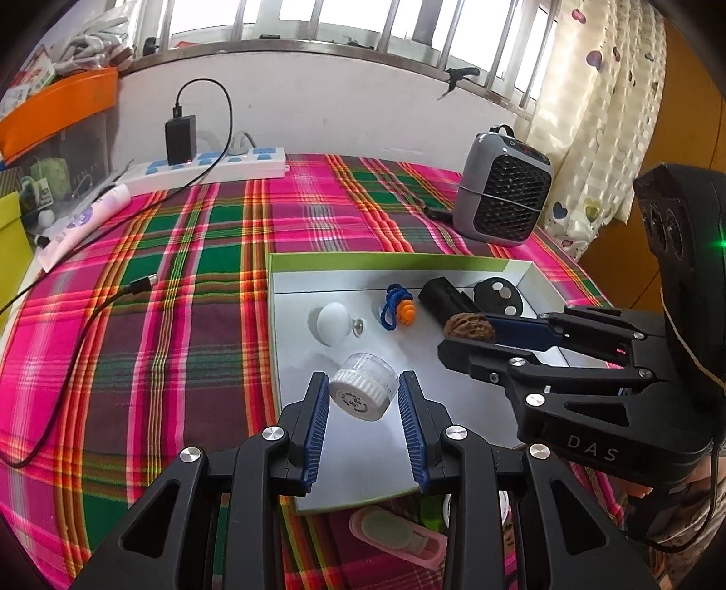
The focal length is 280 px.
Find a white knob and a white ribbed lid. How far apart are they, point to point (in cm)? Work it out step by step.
White knob: at (333, 318), depth ≈ 15.9 cm
White ribbed lid: at (363, 391), depth ≈ 10.6 cm
Gap in the image plane ≈ 3.2 cm
Depth gap = 15.9 - 10.6 = 5.3 cm
Distance = √(gap in the image plane² + depth gap²) = √(3.2² + 5.3²) = 6.2 cm
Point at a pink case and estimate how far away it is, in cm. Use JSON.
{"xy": [397, 537], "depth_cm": 8.6}
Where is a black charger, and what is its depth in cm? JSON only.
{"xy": [181, 140], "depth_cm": 26.2}
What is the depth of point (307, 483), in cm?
6.7
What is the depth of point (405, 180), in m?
0.42
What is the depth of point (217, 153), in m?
0.32
